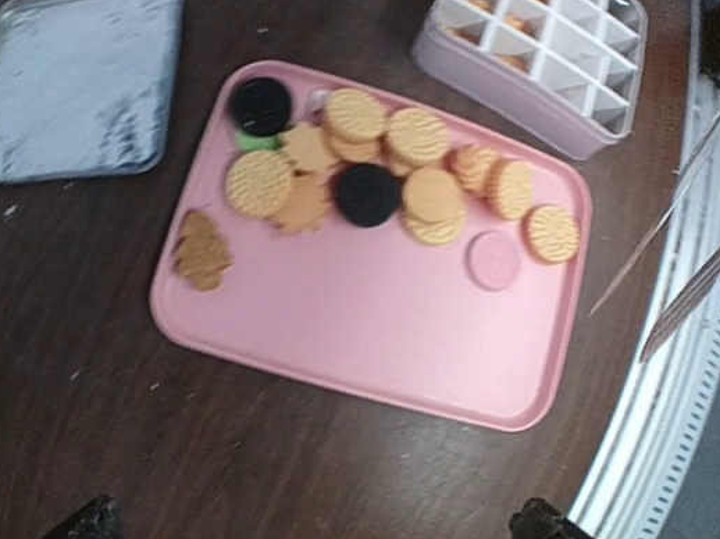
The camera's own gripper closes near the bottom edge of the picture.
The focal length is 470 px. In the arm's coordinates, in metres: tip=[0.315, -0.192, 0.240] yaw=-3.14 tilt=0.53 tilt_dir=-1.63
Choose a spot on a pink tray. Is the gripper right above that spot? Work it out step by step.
Pink tray: pixel (367, 313)
Going straight down, the gripper lands at: (306, 400)
Error right in the image ≈ 0.043 m
Error up in the image ≈ 0.062 m
Image right, in the arm's axes = (cos(yaw), sin(yaw)) = (cos(-3.14), sin(-3.14)) = (-1.000, -0.002)
Image up, in the arm's axes = (-sin(yaw), cos(yaw)) = (0.002, -1.000)
Move = error right * image right + error up * image up = 0.043 * (-1.000, -0.002) + 0.062 * (0.002, -1.000) = (-0.043, -0.062) m
New position = tip + move = (0.315, -0.192) + (-0.043, -0.062) = (0.272, -0.254) m
Distance to move = sqrt((-0.043)^2 + (-0.062)^2) = 0.075 m
Lined up (within 0.02 m)? 0.075 >= 0.02, so no
